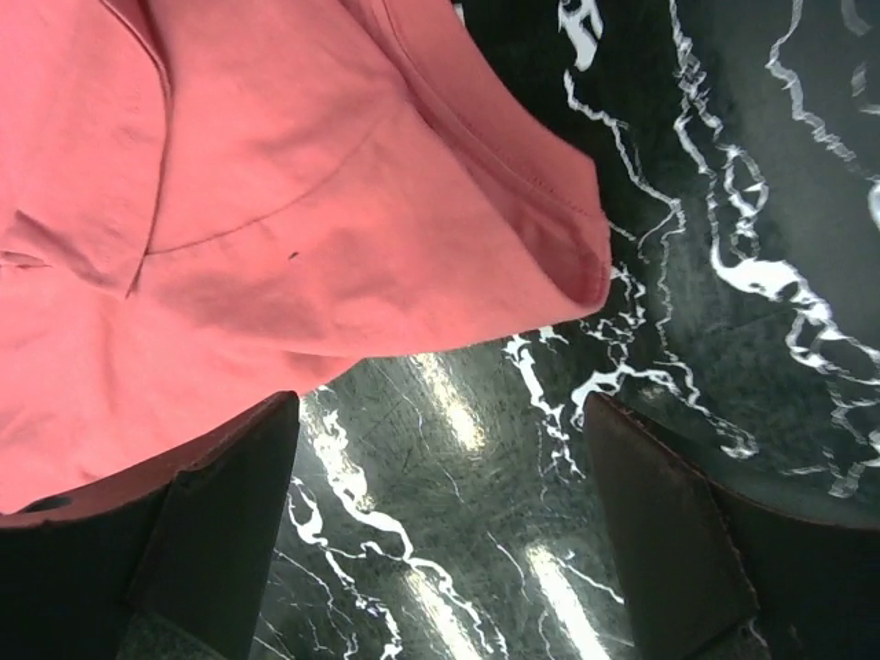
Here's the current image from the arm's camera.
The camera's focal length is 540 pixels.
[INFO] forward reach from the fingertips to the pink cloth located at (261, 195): 4in.
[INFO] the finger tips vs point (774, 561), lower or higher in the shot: Higher.
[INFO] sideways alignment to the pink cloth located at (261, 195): Left: 3in.
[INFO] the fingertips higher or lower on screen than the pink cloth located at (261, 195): Lower.
